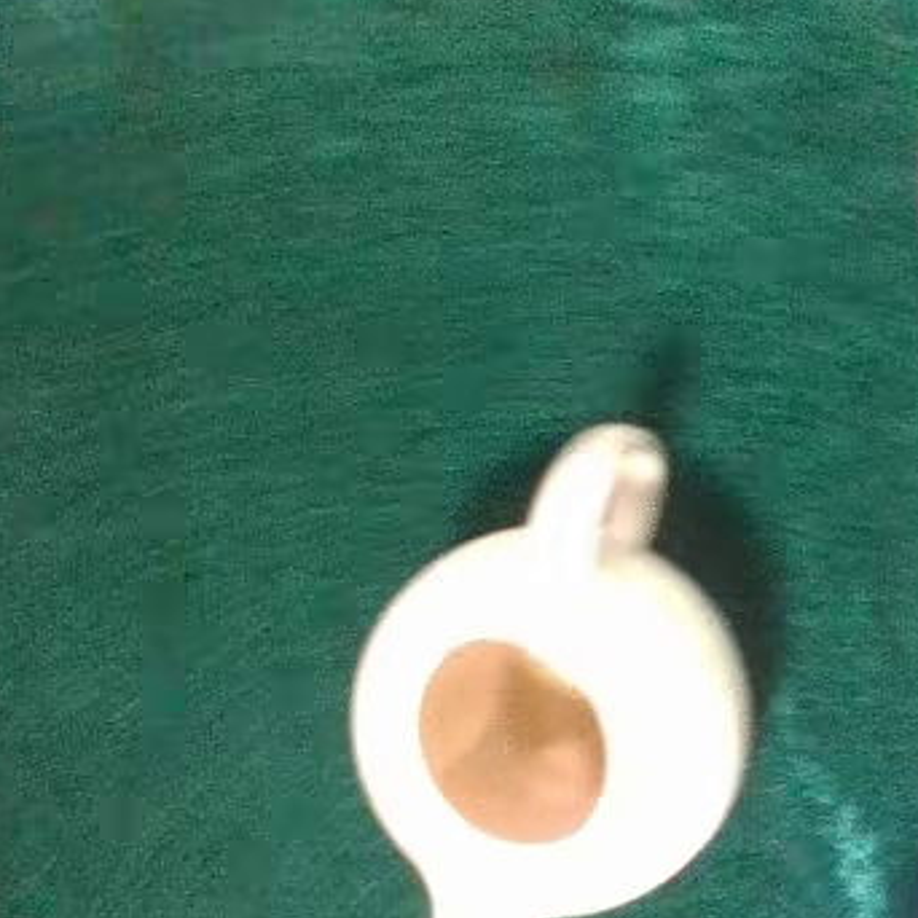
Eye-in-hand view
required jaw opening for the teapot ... 91 millimeters
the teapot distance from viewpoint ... 362 millimeters
